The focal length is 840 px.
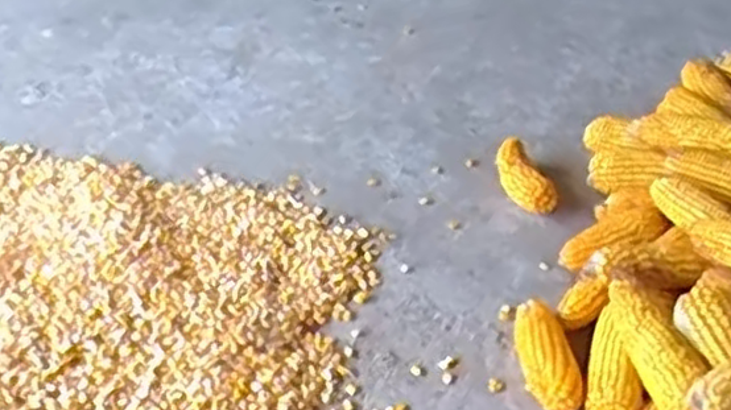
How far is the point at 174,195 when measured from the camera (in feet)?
3.552

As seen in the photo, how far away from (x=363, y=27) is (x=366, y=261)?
513 millimetres

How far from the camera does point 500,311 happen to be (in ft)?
3.024

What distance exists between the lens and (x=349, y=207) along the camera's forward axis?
3.472 feet

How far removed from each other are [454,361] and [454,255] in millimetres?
153

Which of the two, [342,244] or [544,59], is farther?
[544,59]

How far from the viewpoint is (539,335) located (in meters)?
0.843

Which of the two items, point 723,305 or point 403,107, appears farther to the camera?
point 403,107

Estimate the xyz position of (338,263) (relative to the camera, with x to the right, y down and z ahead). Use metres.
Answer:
(-0.031, 0.067, 0.980)

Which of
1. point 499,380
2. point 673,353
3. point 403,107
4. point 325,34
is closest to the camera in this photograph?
point 673,353

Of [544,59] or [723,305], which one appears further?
[544,59]

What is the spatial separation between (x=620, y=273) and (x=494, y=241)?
0.189 meters

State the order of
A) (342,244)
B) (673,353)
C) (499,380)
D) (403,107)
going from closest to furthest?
(673,353) < (499,380) < (342,244) < (403,107)

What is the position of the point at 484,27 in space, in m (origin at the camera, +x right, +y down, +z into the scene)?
(0.189, -0.281, 1.323)

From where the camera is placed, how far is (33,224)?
3.506 ft

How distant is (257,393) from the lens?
0.855m

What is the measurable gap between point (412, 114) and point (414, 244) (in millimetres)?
257

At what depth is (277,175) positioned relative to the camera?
1112mm

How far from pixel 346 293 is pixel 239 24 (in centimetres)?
62.3

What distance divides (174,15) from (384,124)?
487 millimetres

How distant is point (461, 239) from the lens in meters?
1.006

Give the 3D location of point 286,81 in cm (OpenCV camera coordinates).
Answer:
(-11.6, -18.4, 125.7)

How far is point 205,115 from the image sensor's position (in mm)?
1222
